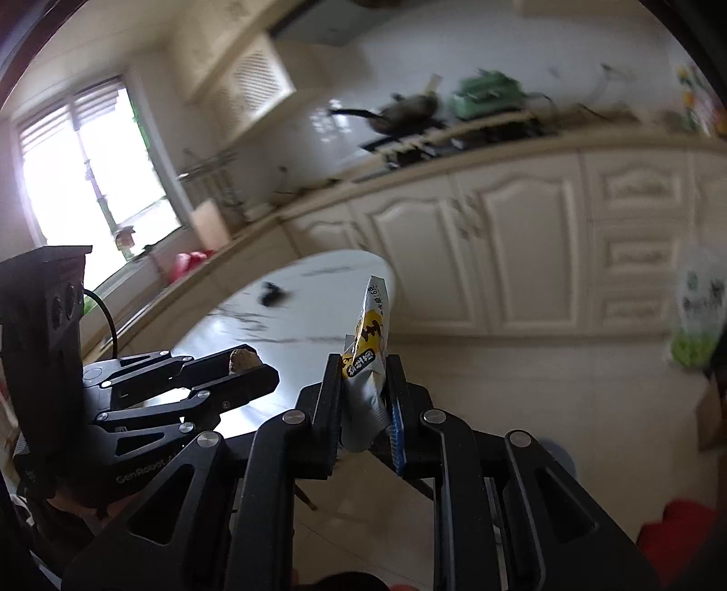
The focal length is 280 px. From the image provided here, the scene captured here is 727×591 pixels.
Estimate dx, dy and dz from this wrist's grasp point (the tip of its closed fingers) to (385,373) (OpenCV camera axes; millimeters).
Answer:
(8, -5, -24)

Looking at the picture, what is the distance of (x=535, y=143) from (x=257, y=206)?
1461 mm

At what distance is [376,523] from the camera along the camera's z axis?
26.26 inches

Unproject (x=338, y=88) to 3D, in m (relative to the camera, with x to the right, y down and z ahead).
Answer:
(-0.134, -1.138, 1.263)

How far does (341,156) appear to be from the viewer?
153.4cm

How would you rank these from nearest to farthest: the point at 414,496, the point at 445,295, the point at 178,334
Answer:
the point at 414,496
the point at 178,334
the point at 445,295

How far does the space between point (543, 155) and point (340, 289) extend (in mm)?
674

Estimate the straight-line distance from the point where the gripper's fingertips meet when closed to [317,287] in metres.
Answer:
0.414

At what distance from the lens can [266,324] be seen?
1.592 ft

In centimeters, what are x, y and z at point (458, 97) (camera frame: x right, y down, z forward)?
(31.4, -63.4, 71.1)

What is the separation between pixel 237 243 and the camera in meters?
1.084

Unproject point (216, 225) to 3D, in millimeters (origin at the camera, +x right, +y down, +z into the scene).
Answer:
(-693, -319, 1177)

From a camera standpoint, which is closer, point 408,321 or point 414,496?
point 414,496

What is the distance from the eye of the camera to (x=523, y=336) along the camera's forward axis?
39.45 inches

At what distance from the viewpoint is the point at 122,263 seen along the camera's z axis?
1115mm

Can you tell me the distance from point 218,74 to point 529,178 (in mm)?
1732

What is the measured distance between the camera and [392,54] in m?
1.022

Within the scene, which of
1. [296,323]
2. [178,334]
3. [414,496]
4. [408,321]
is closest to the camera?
[296,323]

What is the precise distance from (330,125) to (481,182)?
1.098m

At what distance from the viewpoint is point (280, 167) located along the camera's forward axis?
5.826 ft

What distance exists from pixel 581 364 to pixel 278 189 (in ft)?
6.755

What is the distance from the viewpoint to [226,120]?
1.356 metres

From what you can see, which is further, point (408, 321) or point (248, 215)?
point (248, 215)

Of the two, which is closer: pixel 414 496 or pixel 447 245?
pixel 414 496

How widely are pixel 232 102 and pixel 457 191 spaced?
1420 millimetres

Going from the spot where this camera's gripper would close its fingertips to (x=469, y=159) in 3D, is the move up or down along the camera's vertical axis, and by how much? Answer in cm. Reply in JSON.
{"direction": "up", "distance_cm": 43.1}

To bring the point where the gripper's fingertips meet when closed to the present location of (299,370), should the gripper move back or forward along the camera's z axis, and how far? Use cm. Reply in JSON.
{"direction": "forward", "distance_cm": 20.4}
